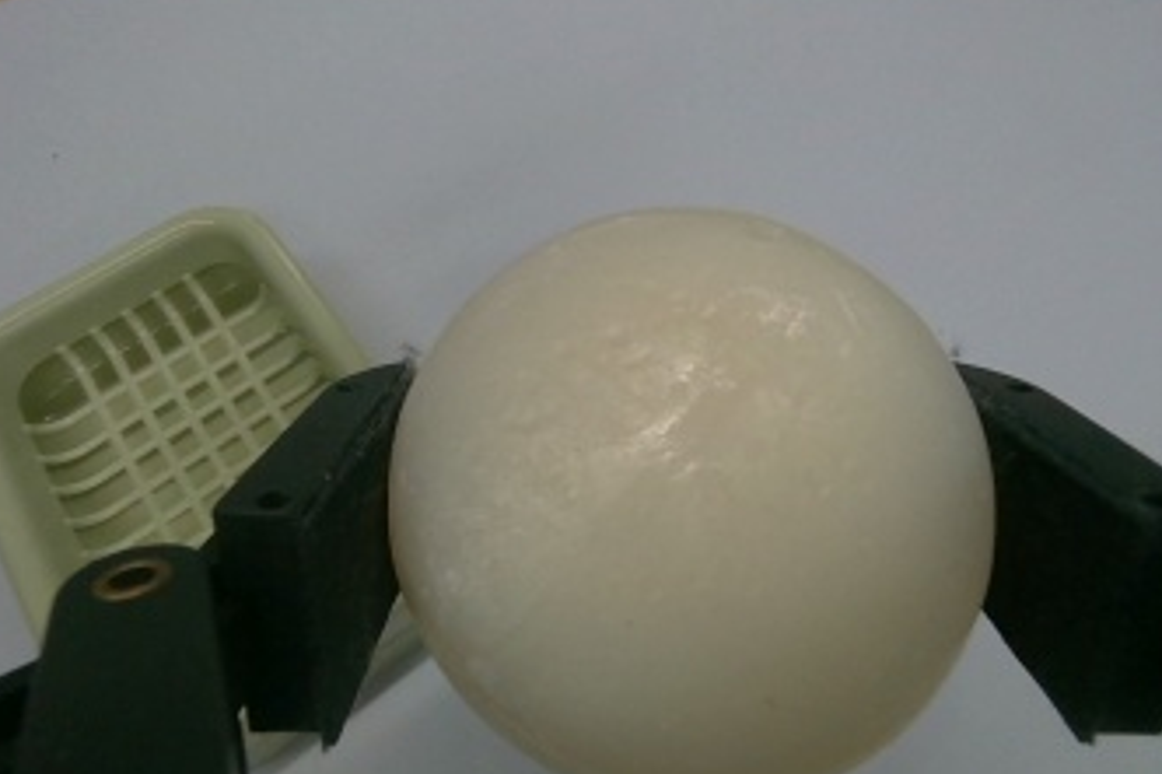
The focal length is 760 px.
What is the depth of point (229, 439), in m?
0.19
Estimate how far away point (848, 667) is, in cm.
6.9
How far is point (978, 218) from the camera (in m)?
0.23
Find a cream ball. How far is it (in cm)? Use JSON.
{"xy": [691, 481], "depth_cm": 7.0}
